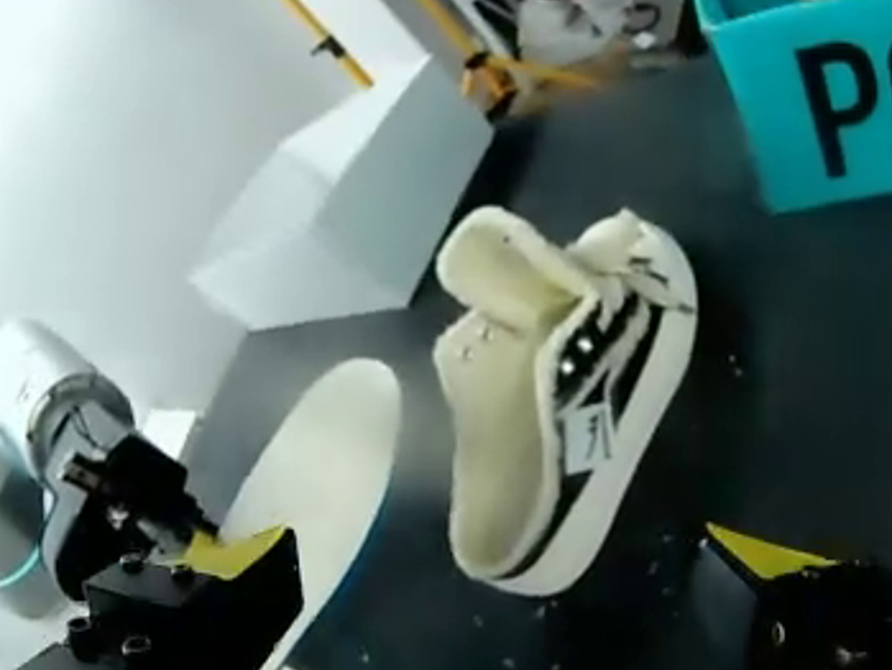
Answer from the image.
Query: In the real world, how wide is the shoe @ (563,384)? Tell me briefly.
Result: 13.2 cm
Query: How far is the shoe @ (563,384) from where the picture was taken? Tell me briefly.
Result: Depth: 27.2 cm.
